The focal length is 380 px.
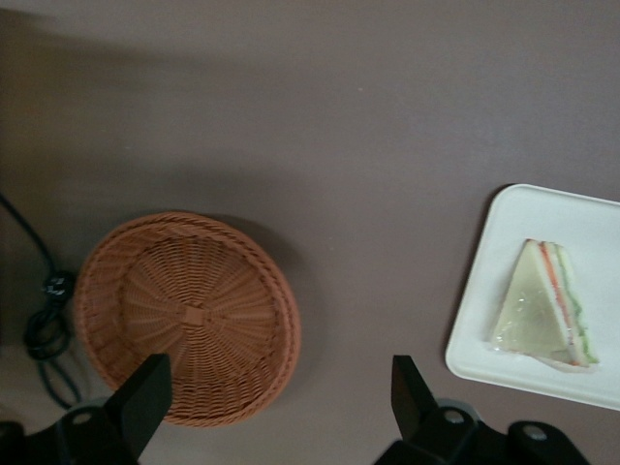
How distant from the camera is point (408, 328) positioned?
504mm

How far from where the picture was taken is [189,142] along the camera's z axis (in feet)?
1.542

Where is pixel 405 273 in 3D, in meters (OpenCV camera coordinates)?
(0.120, 0.047, 0.487)

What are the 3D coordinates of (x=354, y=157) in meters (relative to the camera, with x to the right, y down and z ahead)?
(0.050, -0.098, 0.458)

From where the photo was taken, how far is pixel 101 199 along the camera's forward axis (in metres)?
0.497

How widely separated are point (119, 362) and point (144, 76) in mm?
377

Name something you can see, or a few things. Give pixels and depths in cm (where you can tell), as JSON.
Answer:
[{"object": "basket", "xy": [189, 315], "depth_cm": 51.0}, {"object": "dark cable", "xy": [44, 320]}]

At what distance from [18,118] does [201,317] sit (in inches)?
13.64

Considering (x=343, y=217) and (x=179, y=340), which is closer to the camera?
(x=343, y=217)

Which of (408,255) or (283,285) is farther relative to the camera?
(408,255)

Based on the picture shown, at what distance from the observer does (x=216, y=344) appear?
0.518 m

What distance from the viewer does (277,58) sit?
43.9 cm

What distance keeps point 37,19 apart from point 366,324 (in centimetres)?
55.6

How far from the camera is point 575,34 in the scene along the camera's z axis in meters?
0.408

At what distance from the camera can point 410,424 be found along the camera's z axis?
119 millimetres

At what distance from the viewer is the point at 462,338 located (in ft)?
1.631

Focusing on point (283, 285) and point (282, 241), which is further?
point (282, 241)

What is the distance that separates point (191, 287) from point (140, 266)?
7.2 centimetres
